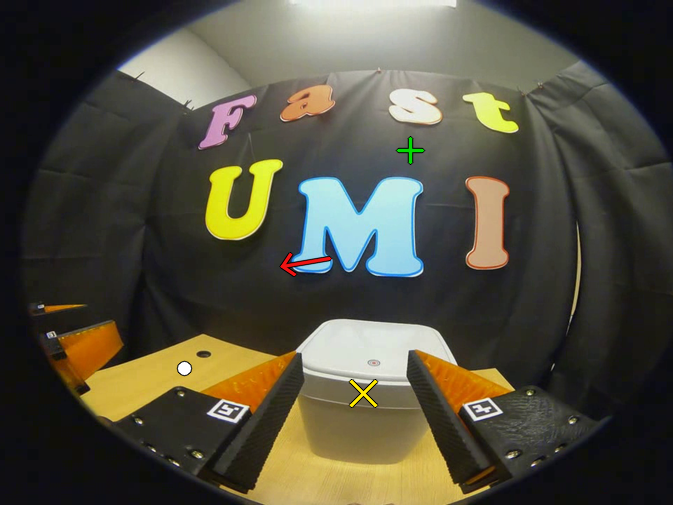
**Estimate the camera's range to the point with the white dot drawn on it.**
47.6 centimetres.

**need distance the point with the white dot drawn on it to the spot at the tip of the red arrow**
Best guess: 49.0 centimetres.

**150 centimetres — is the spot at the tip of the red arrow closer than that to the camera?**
yep

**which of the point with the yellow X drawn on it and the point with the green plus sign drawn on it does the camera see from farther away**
The point with the green plus sign drawn on it is further.

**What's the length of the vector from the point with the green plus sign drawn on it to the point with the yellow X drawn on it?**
~67.6 centimetres

